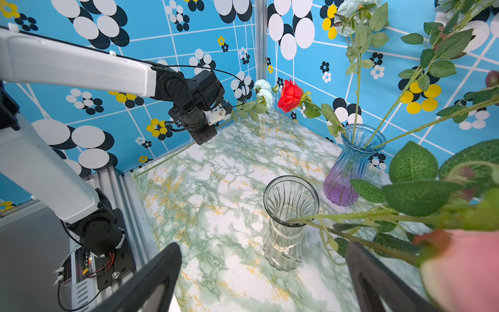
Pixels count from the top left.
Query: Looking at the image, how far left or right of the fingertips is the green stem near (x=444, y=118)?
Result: Roughly 30.7 centimeters right.
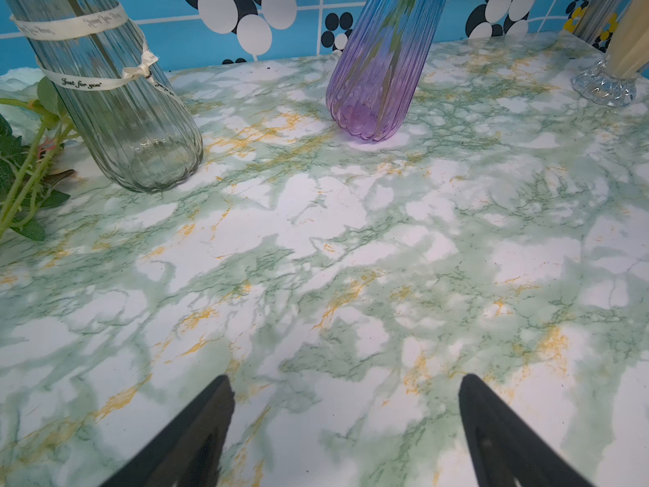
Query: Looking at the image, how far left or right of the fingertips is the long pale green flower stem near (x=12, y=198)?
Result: Roughly 30.5 centimeters left.
